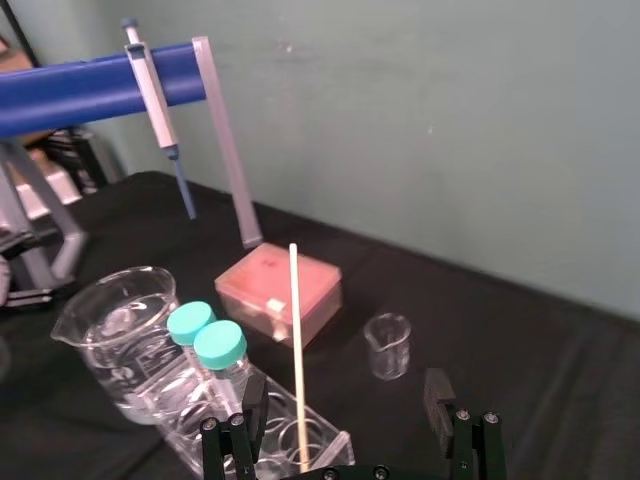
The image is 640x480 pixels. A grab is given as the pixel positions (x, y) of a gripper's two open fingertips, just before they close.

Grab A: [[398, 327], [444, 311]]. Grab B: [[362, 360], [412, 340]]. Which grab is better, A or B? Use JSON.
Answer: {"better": "B", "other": "finger_hits_object"}

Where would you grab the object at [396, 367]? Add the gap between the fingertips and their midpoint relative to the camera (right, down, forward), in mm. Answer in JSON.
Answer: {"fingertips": [[355, 350], [420, 350]], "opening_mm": 61, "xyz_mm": [61, 100, 375]}

